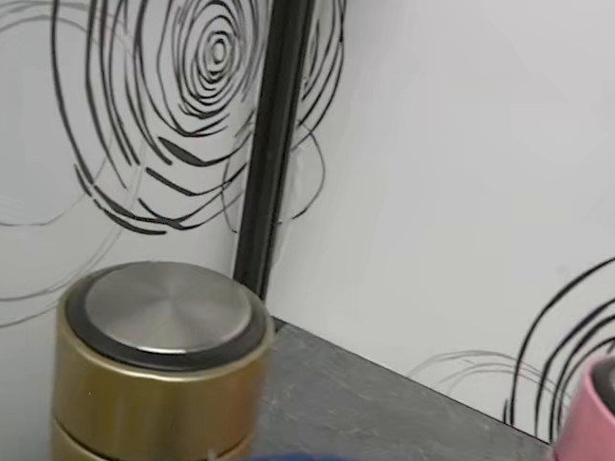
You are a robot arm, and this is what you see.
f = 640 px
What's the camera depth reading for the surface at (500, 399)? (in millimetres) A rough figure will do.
603

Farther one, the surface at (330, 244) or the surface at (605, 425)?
surface at (330, 244)

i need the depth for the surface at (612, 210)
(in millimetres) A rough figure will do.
535

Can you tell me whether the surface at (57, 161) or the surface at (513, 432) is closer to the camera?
surface at (57, 161)

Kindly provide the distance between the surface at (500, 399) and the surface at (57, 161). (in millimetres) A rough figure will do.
439

